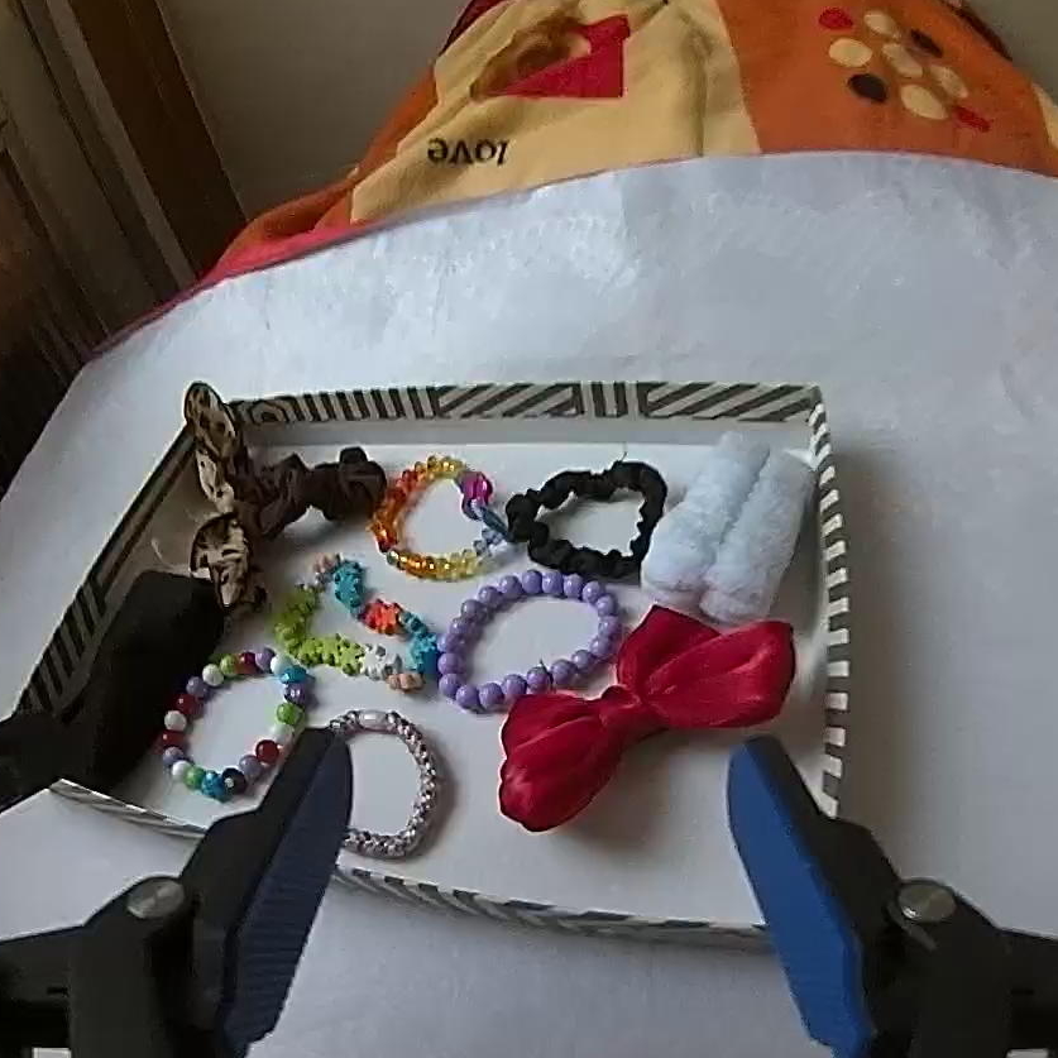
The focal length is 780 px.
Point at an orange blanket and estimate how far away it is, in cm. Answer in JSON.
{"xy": [647, 33], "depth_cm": 46.8}
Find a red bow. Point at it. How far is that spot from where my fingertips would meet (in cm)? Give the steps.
Where the fingertips would meet: pixel (539, 758), depth ≈ 12.9 cm
Red bow: pixel (683, 673), depth ≈ 25.3 cm
Ahead = object depth - fingertip depth = 25.3 - 12.9 = 12.4 cm
Right of the fingertips ≈ 4.9 cm
Down from the fingertips ≈ 0.6 cm
Straight-line distance = √(ahead² + right² + down²) = √(12.4² + 4.9² + 0.6²) = 13.3 cm
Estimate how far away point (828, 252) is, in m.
0.372
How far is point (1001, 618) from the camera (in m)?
0.264
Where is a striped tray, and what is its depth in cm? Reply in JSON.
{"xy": [647, 866], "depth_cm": 23.6}
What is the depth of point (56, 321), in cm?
60.8
